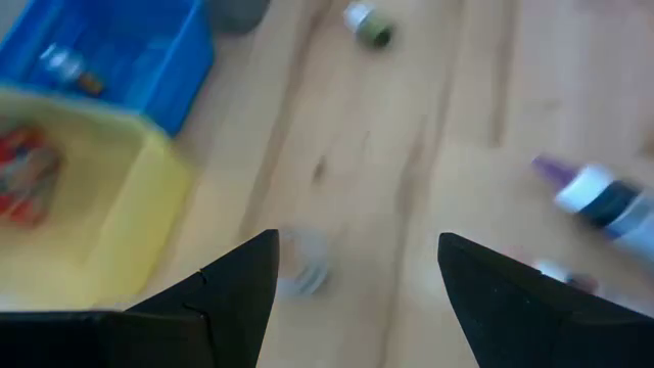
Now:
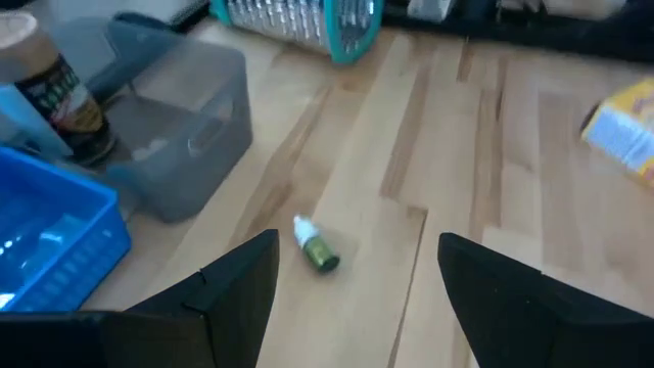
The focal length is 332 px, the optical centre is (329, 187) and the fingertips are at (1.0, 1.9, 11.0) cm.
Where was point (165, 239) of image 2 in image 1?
[237, 51]
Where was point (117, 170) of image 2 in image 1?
out of view
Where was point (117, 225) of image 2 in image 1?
[202, 32]
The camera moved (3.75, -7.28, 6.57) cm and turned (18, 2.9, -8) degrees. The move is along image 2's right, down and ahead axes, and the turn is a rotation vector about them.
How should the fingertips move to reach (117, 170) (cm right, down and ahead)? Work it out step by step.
Same point in image 1: out of view, so can't triangulate
Depth ≈ 20.9 cm
Right of the camera ≈ -13.6 cm
Down from the camera ≈ -1.1 cm
Offset = (right, down, depth) - fingertips = (-13.6, -1.1, 20.9) - (1.0, 1.9, 11.0) = (-14.6, -3.0, 9.9) cm
Between the fingers? no
